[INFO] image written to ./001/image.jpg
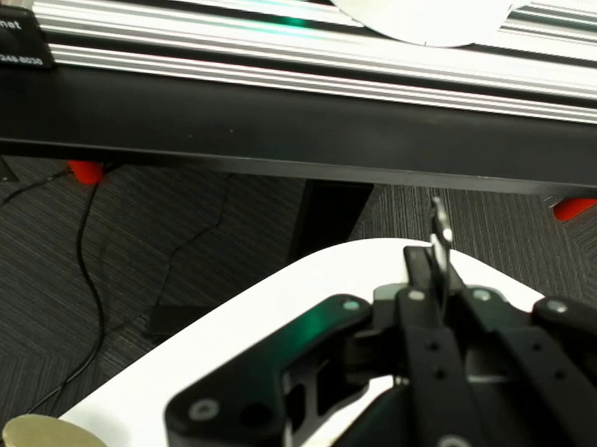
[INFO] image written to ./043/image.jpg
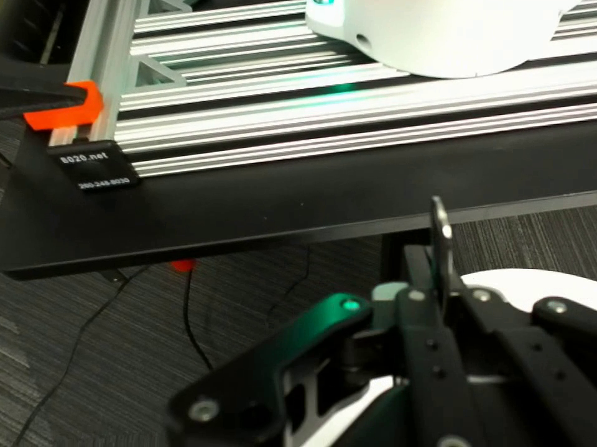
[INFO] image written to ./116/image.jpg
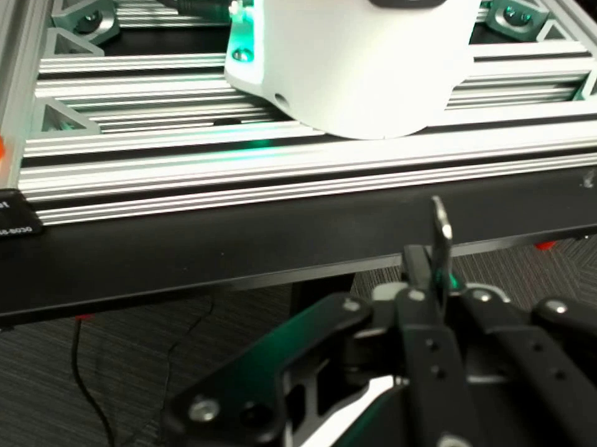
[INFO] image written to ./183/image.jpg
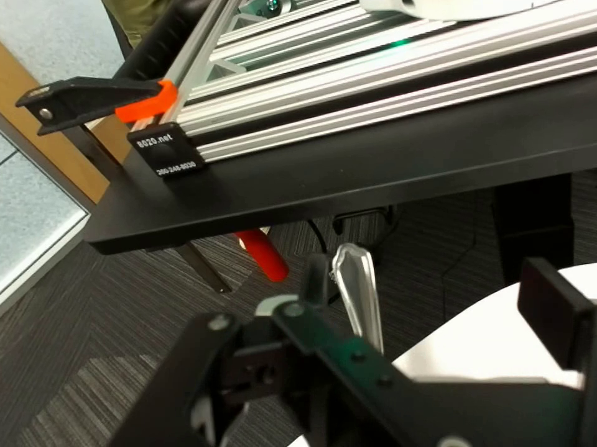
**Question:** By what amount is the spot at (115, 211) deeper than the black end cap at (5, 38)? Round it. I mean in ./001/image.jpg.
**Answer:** Around 93cm

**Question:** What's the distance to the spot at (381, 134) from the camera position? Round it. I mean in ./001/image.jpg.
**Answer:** Around 29cm

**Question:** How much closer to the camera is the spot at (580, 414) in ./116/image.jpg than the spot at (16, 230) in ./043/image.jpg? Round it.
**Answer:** 22cm

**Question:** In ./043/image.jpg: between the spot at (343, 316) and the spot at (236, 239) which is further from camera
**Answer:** The spot at (236, 239)

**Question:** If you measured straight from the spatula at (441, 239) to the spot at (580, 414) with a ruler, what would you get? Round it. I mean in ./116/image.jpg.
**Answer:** Around 8cm

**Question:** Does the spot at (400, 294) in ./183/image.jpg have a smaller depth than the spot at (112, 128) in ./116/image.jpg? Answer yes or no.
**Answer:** No

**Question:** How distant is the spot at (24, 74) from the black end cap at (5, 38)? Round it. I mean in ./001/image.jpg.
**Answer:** Around 2cm

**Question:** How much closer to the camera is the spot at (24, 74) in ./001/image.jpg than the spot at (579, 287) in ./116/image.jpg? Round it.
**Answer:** 97cm

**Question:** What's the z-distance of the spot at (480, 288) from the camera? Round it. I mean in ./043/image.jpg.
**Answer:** Around 13cm

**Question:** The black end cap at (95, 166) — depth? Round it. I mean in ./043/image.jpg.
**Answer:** Around 28cm

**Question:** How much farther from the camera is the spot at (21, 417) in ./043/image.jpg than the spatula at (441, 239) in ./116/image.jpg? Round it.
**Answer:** 101cm

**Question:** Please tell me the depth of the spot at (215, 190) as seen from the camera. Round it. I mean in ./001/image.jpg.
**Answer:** Around 122cm

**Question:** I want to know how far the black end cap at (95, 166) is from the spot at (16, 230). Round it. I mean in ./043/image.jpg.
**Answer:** Around 6cm

